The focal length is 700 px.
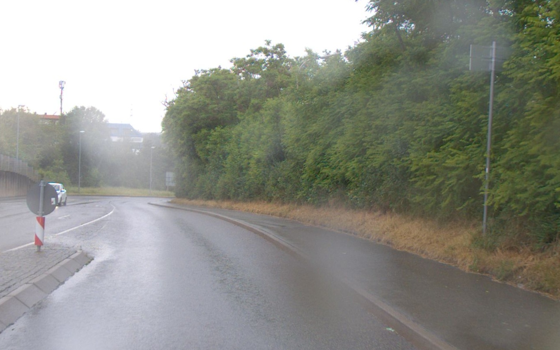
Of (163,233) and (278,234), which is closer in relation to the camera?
(278,234)

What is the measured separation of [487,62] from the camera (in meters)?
12.3

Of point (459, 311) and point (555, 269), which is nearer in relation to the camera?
point (459, 311)

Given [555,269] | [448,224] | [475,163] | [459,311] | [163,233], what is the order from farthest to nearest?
1. [163,233]
2. [448,224]
3. [475,163]
4. [555,269]
5. [459,311]

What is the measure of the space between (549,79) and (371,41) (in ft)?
52.7

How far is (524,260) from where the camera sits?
34.7ft

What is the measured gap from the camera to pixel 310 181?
27.9 m

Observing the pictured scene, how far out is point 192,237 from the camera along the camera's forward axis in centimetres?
1891

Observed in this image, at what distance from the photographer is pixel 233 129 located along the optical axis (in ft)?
177

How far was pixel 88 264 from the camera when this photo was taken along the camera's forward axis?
12712 millimetres

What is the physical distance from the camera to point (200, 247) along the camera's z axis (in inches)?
638

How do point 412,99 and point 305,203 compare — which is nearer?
point 412,99

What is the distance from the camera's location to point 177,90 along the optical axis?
70.9 meters

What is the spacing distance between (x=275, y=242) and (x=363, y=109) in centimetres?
604

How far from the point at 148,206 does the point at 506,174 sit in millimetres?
6409

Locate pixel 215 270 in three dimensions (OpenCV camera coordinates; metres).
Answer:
(-1.11, 1.57, 12.12)

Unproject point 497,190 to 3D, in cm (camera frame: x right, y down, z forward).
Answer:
(345, 23, 1139)

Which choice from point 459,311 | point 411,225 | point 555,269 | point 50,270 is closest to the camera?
point 459,311

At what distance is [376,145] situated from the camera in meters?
20.4

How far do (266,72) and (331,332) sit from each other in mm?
44217

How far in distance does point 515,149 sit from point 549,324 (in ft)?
20.5

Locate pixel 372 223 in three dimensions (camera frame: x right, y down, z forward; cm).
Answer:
(246, 124, 1897)

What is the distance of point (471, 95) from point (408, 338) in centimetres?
765
